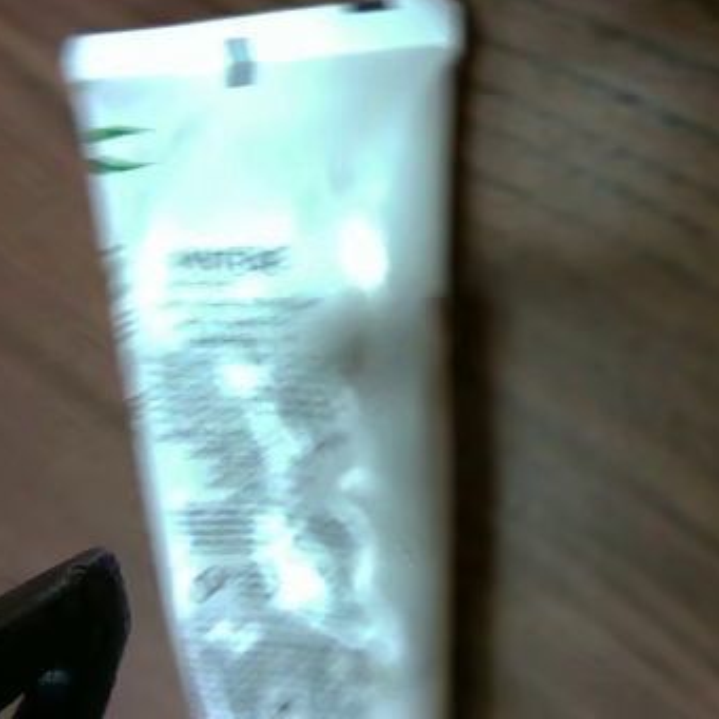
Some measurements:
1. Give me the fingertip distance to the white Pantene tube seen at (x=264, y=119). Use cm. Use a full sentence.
The white Pantene tube seen at (x=264, y=119) sits 7.8 centimetres from the gripper's fingertips.
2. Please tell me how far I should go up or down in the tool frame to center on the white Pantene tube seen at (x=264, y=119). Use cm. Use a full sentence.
The up/down move of the end effector in its own frame that lines it up with the white Pantene tube seen at (x=264, y=119) is 5.7 centimetres up.
